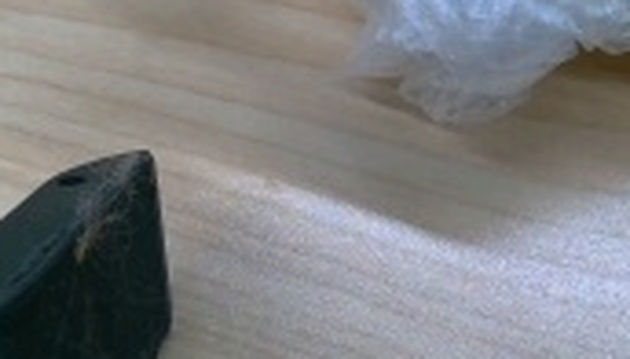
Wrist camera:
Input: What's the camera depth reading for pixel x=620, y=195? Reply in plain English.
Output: The z-distance from the camera to pixel x=620, y=195 is 10.4 centimetres.
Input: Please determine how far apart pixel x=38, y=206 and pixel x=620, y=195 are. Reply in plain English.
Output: The real-world distance between pixel x=38, y=206 and pixel x=620, y=195 is approximately 7.2 centimetres.
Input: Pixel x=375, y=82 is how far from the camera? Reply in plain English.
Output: Pixel x=375, y=82 appears at a camera distance of 11.6 centimetres.
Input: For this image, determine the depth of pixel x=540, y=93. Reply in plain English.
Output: Looking through the camera, pixel x=540, y=93 is about 11.3 centimetres away.
